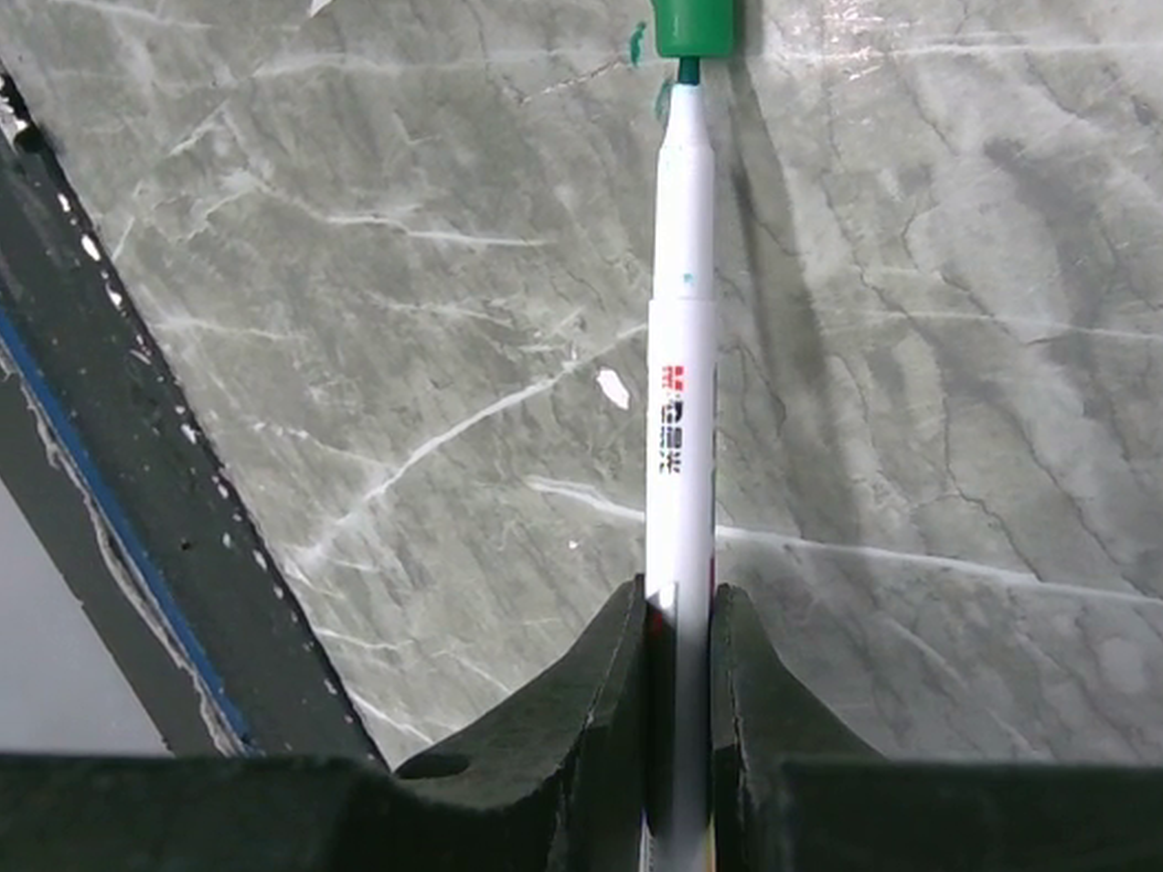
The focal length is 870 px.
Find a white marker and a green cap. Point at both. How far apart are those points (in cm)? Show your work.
White marker: at (680, 537), depth ≈ 12.5 cm
Green cap: at (700, 23), depth ≈ 11.8 cm
Difference in the image plane ≈ 7.1 cm
Depth difference = 12.5 - 11.8 = 0.7 cm
Distance = √(difference in the image plane² + depth difference²) = √(7.1² + 0.7²) = 7.1 cm
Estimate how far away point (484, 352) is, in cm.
17.2
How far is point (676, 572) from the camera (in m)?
0.125
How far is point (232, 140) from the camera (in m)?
0.182
